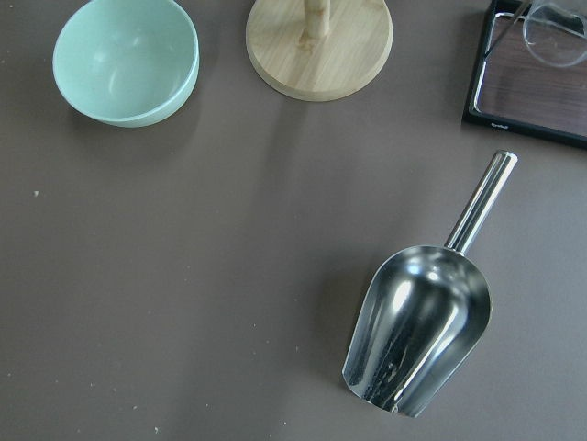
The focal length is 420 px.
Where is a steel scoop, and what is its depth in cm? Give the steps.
Location: (417, 326)
Opposite edges: (371, 403), (515, 155)
Size in pixels = sqrt((515 - 371)^2 + (403 - 155)^2) = 287 px
Physical size ≈ 23.5 cm
Depth = focal length * physical size / size in pixels = 420 * 23.5 / 287 = 34.4 cm
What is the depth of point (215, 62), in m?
0.44
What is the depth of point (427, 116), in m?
0.41
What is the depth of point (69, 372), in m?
0.38
